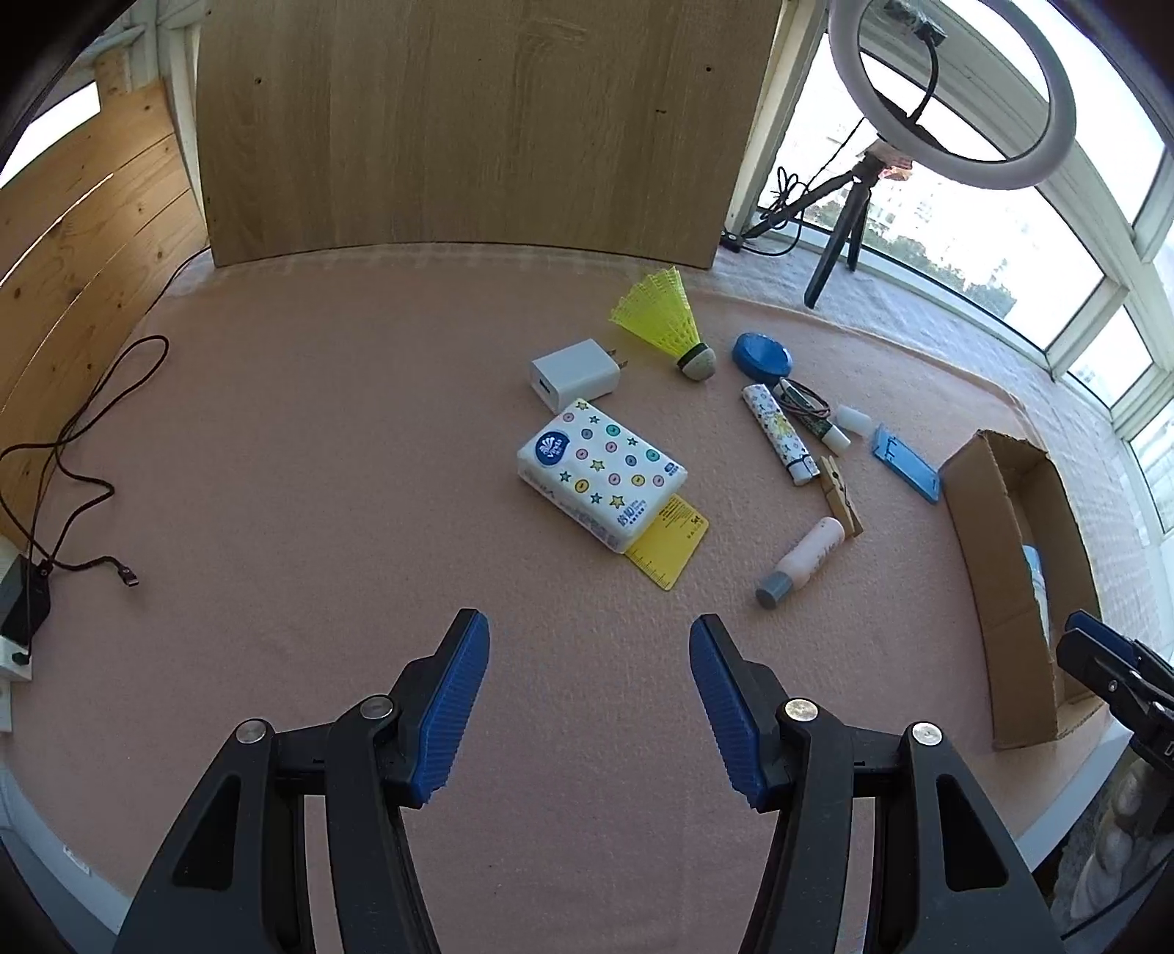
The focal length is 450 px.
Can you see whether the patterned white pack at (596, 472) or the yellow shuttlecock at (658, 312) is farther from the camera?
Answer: The yellow shuttlecock.
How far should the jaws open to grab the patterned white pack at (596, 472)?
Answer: 2.9 in.
